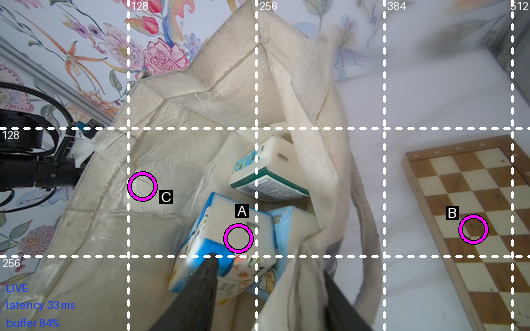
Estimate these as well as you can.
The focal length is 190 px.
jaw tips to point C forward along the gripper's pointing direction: 147 mm
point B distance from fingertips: 294 mm
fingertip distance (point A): 107 mm
